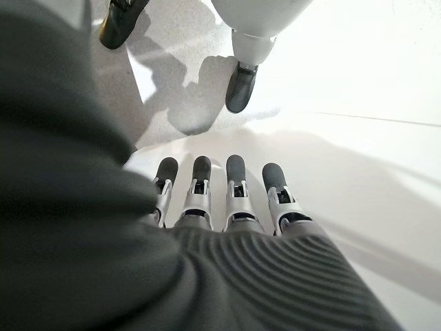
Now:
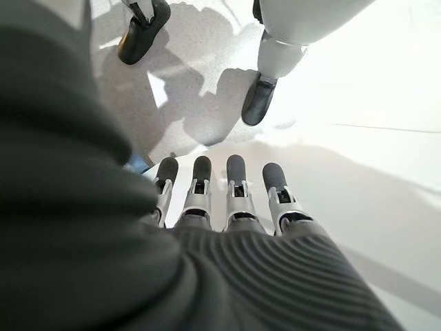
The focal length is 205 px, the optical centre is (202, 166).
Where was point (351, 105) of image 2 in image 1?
[332, 93]
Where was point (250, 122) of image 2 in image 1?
[234, 109]
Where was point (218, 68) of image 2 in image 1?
[201, 53]
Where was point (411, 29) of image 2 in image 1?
[394, 16]
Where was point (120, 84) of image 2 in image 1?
[101, 69]
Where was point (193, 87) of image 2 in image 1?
[176, 73]
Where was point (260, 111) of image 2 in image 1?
[243, 98]
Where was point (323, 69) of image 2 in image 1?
[306, 55]
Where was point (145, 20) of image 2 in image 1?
[125, 1]
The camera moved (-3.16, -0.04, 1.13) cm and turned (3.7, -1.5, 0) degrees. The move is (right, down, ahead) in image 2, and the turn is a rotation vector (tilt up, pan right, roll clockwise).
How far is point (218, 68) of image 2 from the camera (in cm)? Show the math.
In image 1: (201, 53)
Lens distortion: small
With the camera's turn undone = (201, 53) rotated by (-3.7, 1.5, 0) degrees = (206, 70)
Shift in x = 206 - 218 = -12 px
Pixels from centre = 206 - 202 = 4 px
Depth = (focal length * move right - pixels from centre * move ahead) / shift = (205 * (-3.16) - 4 * 1.13) / (-12) = (-647.8 - 4.52) / (-12) = -652.32 / (-12) = 54.4 cm
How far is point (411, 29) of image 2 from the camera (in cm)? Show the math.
In image 1: (394, 16)
Lens distortion: too large to triangulate
Depth by eye ≈ 49.9 cm
